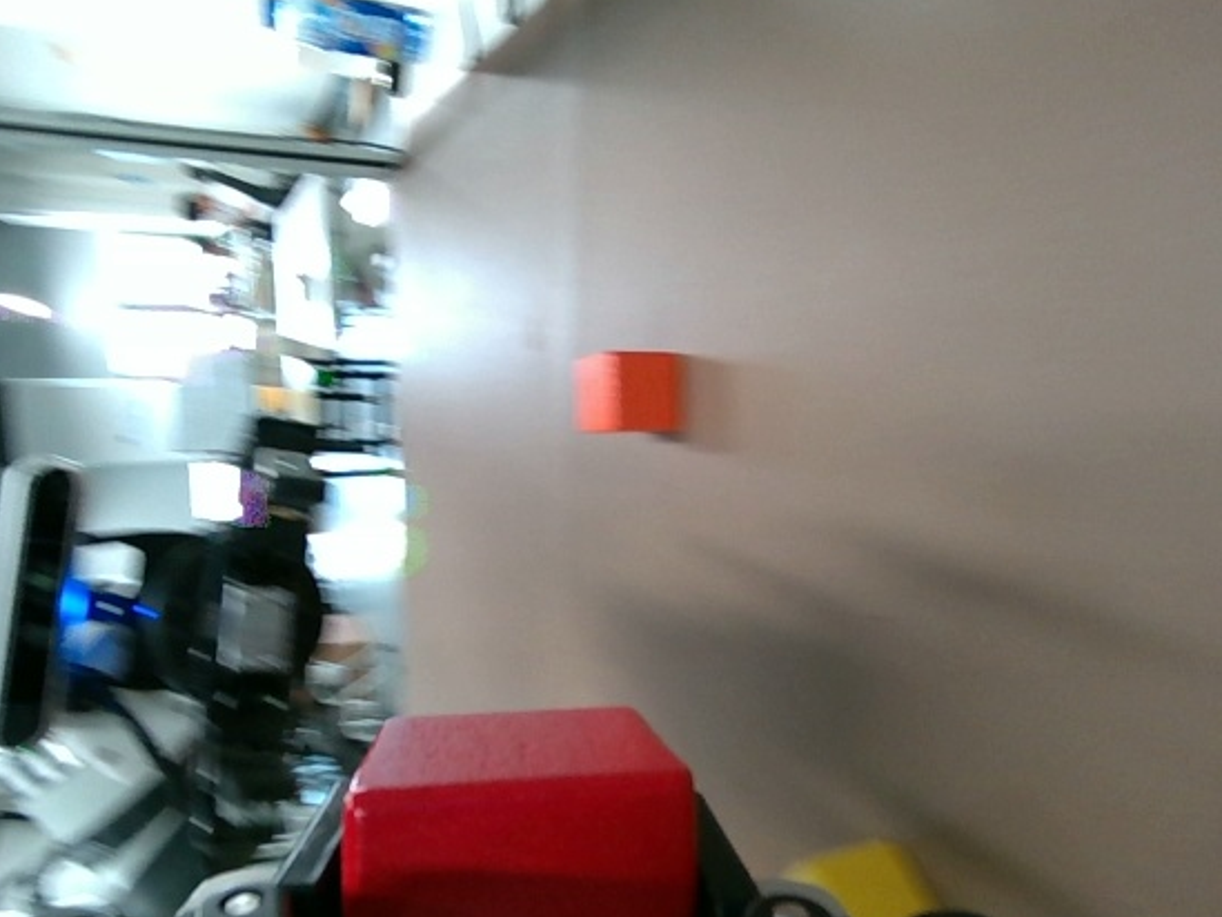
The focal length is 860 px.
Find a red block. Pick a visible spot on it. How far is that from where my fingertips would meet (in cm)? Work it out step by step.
Where the fingertips would meet: at (529, 831), depth: about 16.4 cm
Red block: at (524, 860), depth: about 12.6 cm
Ahead = object depth - fingertip depth = 12.6 - 16.4 = -3.8 cm
Right of the fingertips: about 0.2 cm
Down from the fingertips: about -1.0 cm
Straight-line distance = sqrt(ahead^2 + right^2 + down^2) = sqrt((-3.8)^2 + 0.2^2 + (-1.0)^2) = 3.9 cm
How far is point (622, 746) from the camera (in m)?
0.145
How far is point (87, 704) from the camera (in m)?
0.347
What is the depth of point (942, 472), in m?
0.345
